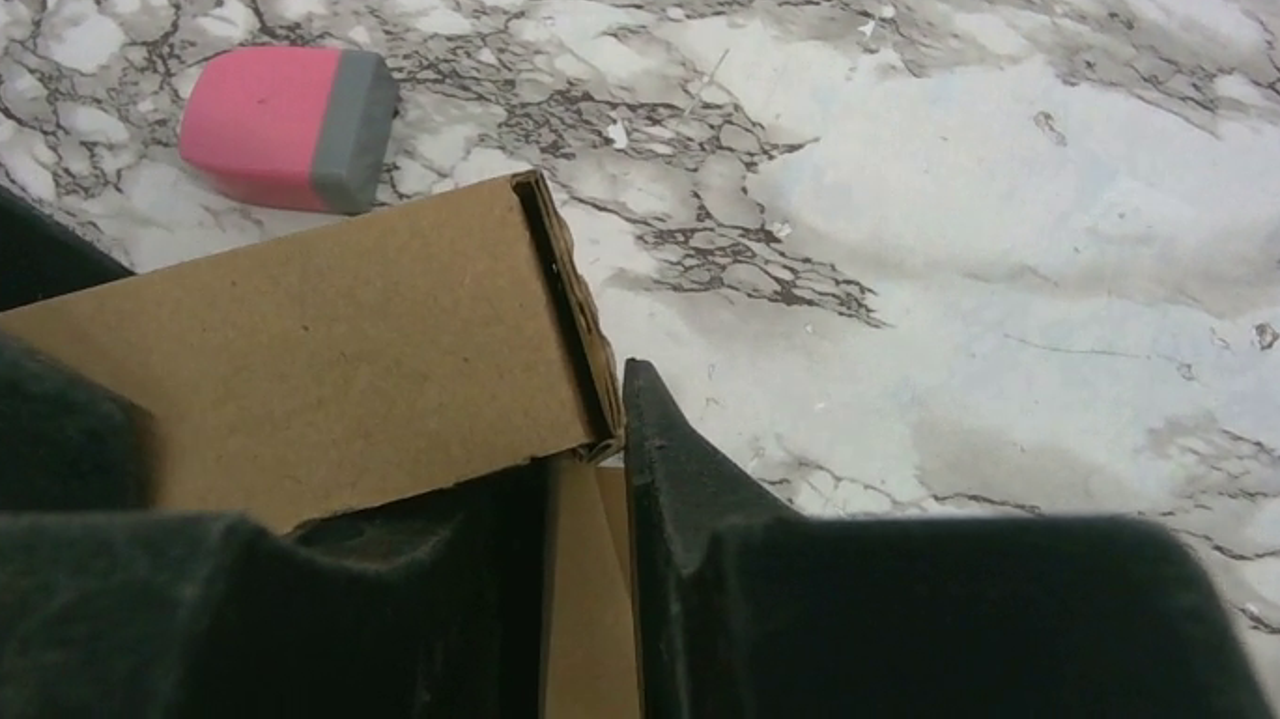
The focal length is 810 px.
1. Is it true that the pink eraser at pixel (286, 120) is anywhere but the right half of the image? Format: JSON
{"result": "yes"}
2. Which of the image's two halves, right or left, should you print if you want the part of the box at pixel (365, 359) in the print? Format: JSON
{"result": "left"}
